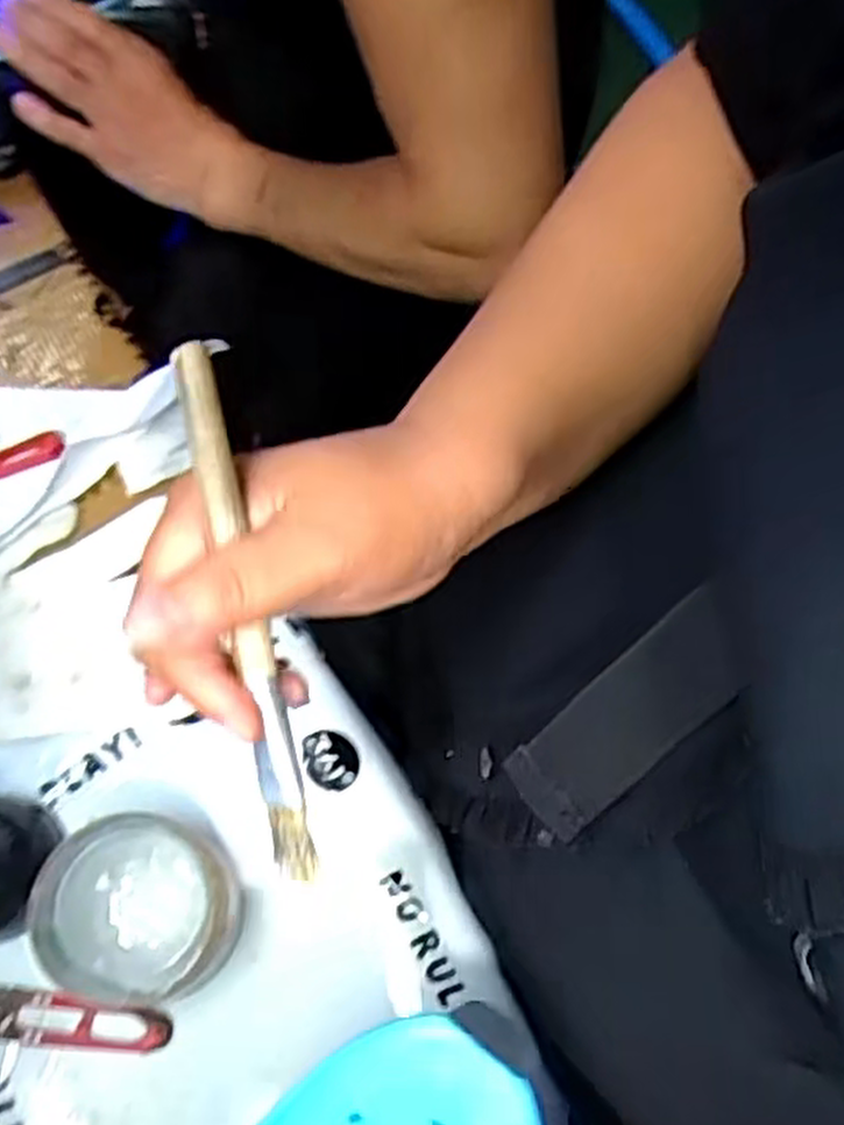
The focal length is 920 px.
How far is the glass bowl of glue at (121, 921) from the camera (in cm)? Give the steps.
Edge pixels: (27, 907), (243, 907)
True span parallel to the image plane ≈ 10.0 cm
Apparent span = 243 - 27 = 216 px
Distance from the camera = focal length · true span / apparent span = 920 · 10.0 / 216 = 42.6 cm
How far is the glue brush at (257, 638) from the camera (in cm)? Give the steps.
Edge pixels: (189, 343), (300, 880)
True span parallel to the image plane ≈ 15.6 cm
Apparent span = √((300 - 189)² + (880 - 343)²) = 548 px
Distance from the camera = focal length · true span / apparent span = 920 · 15.6 / 548 = 26.2 cm
